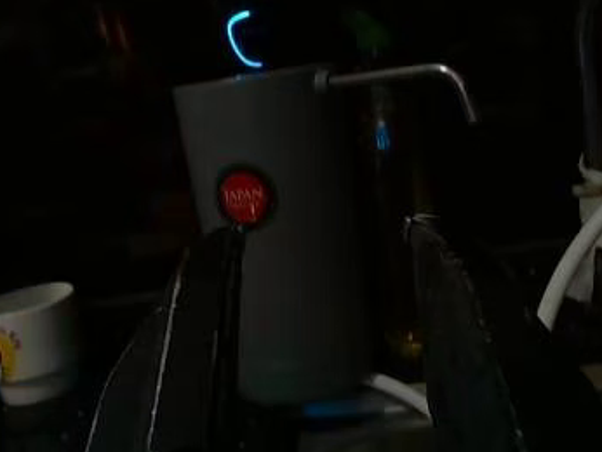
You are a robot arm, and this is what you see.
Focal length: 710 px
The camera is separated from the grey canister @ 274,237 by 520 mm.
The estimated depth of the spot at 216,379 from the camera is 75 mm.
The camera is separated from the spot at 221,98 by 503 mm.
